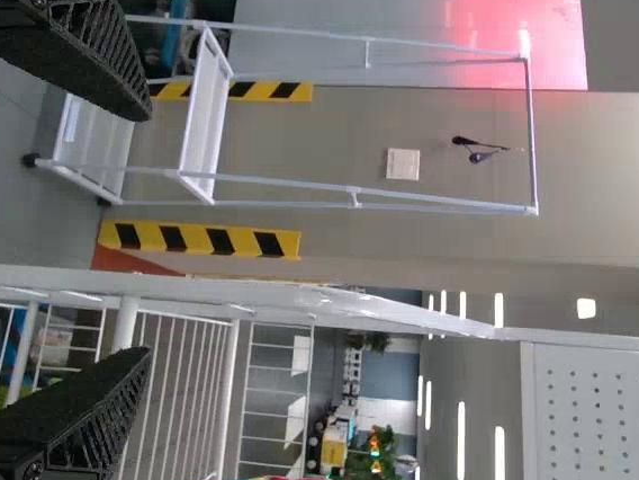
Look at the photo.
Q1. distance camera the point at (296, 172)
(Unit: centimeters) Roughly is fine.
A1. 169 cm

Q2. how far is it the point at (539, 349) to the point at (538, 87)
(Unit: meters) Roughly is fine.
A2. 1.51 m

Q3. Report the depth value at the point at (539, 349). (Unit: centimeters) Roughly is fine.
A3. 51 cm

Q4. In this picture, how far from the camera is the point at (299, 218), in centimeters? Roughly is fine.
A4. 164 cm

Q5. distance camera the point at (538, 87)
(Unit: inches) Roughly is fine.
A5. 66 in

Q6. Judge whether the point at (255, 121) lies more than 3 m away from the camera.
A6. No

